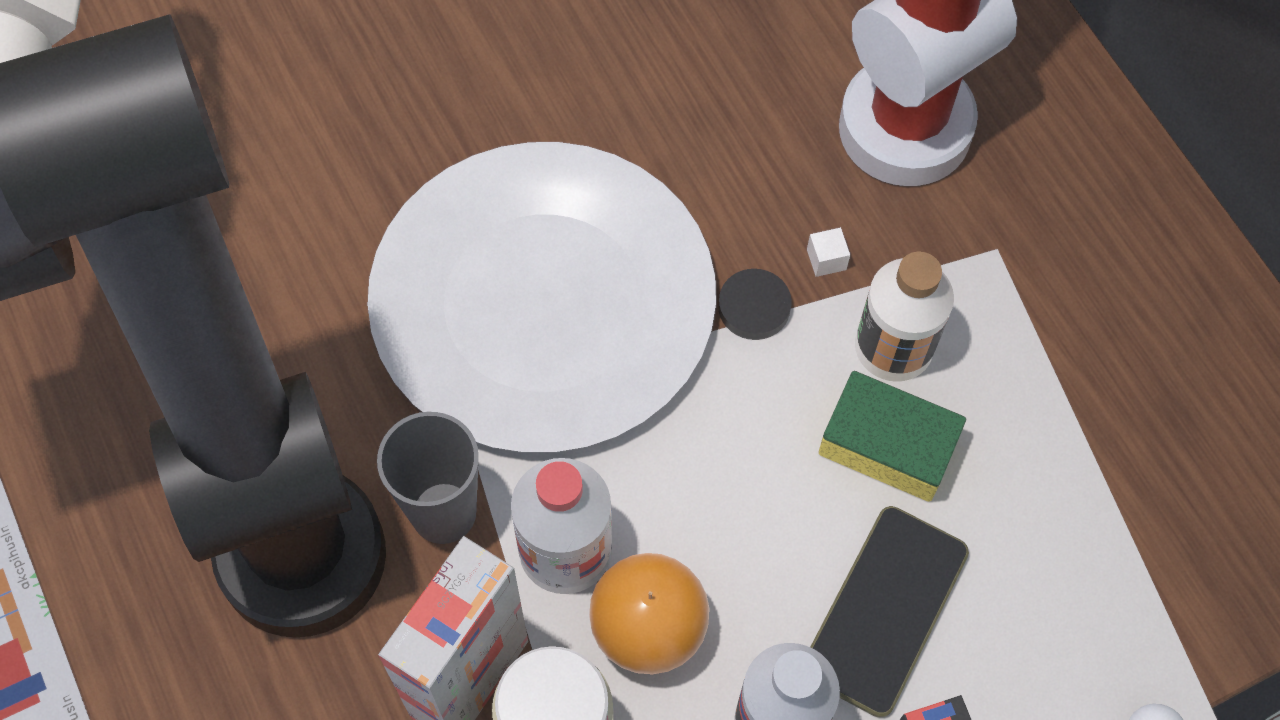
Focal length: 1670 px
What distance separates the sponge at (891, 436) from the camera? Give it in cm.
Answer:
119.9 cm
Can you tell if the bottle at (904, 317) is more than 200 cm away from the camera? (yes/no)
Answer:
no
If you measured straight from the sponge at (891, 436) to the bottle at (904, 317) with a ruler, what would you get? Give it in cm.
Answer:
8.8 cm
How far away does the plate at (542, 296) sit from the point where this was shot? Give it in cm.
Answer:
128.1 cm
